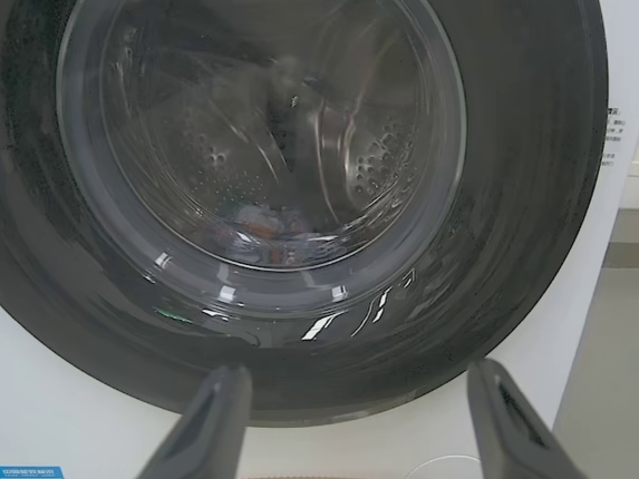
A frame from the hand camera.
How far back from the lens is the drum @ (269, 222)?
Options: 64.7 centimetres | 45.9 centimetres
45.9 centimetres
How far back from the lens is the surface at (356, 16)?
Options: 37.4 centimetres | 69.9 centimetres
37.4 centimetres
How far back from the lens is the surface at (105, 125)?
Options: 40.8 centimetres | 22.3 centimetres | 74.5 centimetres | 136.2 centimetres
40.8 centimetres
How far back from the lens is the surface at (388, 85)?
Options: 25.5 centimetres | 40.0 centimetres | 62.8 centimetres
40.0 centimetres
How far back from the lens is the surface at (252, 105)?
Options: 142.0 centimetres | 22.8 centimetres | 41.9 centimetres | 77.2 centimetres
41.9 centimetres
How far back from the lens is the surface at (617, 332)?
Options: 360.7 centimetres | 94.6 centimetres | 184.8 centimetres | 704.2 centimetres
94.6 centimetres
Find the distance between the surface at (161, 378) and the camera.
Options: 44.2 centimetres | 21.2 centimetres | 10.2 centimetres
44.2 centimetres
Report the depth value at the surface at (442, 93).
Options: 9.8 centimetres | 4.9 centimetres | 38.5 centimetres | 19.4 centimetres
38.5 centimetres
